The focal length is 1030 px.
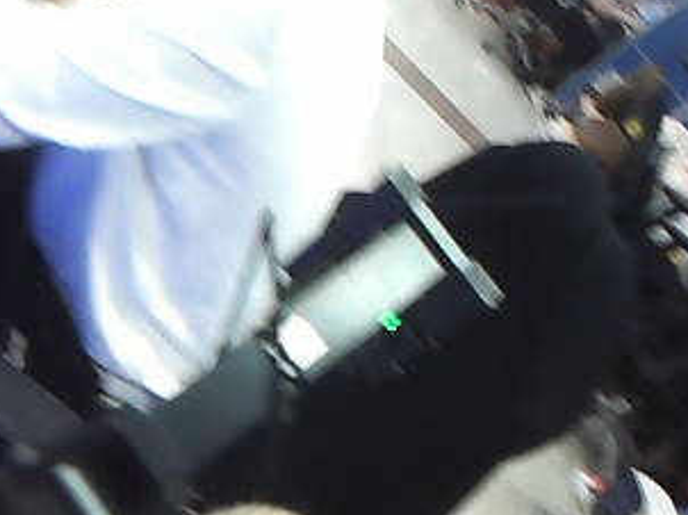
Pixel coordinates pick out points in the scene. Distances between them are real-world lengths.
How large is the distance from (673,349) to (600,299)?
248.9cm

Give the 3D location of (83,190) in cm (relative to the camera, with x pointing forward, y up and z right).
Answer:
(108.0, 7.0, -26.8)

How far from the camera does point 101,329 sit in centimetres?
110.7

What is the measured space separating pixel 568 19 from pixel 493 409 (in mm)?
6035

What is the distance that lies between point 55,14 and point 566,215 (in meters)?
0.557

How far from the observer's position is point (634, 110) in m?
4.200

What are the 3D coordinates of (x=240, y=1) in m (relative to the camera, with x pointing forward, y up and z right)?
(0.922, 0.231, -0.094)

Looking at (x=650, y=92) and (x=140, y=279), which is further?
(x=650, y=92)

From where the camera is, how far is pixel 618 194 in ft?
13.484

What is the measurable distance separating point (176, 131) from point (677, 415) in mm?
2937

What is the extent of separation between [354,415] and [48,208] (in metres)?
0.396

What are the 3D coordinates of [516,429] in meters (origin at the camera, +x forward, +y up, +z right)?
(1.056, -0.173, 0.174)

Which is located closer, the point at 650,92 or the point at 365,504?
the point at 365,504

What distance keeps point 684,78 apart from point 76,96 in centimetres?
570.2

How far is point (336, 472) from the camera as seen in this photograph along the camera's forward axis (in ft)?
3.572

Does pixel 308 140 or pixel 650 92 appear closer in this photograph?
pixel 308 140

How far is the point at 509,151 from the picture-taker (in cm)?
125.7

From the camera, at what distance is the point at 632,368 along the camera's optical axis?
11.634ft

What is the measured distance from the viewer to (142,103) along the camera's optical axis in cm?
92.8

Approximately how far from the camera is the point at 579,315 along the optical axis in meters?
1.070

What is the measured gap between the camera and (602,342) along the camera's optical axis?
1.090 m
